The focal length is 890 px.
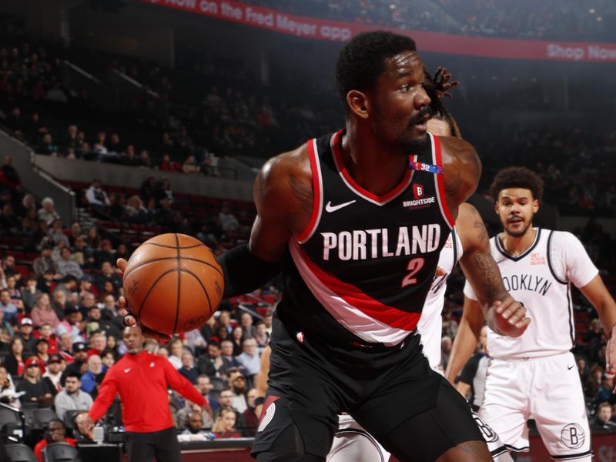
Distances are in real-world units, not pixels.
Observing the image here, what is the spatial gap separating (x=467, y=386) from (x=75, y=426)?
4.07 metres

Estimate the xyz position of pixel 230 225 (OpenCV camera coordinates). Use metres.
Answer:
(-1.72, -0.13, 19.80)

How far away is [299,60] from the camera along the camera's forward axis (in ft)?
99.1

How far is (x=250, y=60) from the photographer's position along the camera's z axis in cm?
2900

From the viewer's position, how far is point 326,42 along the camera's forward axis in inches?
1129

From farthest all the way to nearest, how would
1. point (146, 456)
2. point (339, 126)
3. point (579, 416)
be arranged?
point (339, 126), point (146, 456), point (579, 416)

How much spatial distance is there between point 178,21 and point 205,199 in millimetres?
7232

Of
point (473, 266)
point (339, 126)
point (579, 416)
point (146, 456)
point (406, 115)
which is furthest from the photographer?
point (339, 126)

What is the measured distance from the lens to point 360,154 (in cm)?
301

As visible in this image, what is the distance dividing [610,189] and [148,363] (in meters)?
22.1

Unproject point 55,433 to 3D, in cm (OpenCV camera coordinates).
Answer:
(-218, 175, 765)

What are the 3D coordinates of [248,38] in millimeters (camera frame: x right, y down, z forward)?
(-1883, -6062, 28031)

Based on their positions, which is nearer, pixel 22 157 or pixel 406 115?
pixel 406 115

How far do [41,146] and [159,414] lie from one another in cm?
1270

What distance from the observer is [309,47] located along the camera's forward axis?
28984 millimetres

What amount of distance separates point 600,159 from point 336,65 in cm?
2685

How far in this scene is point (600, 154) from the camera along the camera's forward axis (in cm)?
2859

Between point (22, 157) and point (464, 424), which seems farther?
point (22, 157)

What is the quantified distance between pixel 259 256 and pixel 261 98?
24724mm

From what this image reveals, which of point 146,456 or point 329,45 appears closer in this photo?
point 146,456

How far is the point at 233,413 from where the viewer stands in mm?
9461

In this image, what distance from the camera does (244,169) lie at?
23750 mm

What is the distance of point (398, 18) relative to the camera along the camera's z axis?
28375 millimetres
